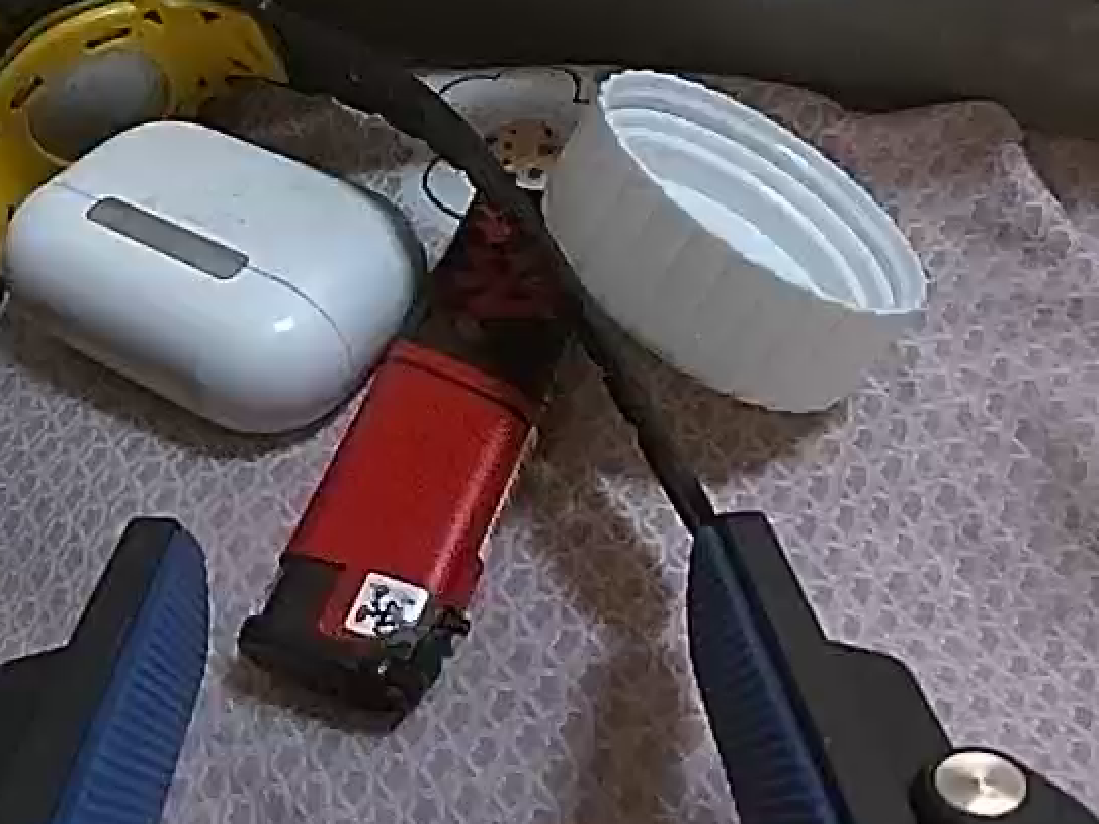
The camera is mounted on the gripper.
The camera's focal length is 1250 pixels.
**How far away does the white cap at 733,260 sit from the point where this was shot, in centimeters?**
14.1 cm.

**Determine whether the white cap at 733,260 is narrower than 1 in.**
Nope.

